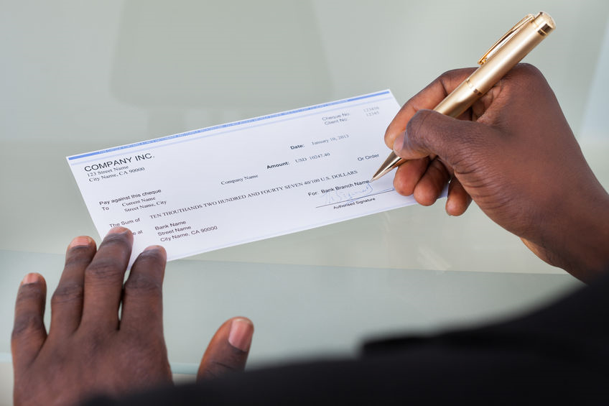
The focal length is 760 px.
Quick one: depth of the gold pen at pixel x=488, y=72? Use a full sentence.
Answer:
The gold pen at pixel x=488, y=72 appears at a camera distance of 16.1 inches.
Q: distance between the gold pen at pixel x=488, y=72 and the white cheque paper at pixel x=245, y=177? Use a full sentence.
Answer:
Going straight from the gold pen at pixel x=488, y=72 to the white cheque paper at pixel x=245, y=177 covers 5.8 inches.
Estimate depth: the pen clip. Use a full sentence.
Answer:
The camera sees the pen clip at a depth of 16.2 inches.
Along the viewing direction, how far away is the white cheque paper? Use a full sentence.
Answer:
The picture puts the white cheque paper at a depth of 17.5 inches.
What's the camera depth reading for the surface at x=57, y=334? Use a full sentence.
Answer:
The surface at x=57, y=334 lies at roughly 13.2 inches from the camera.
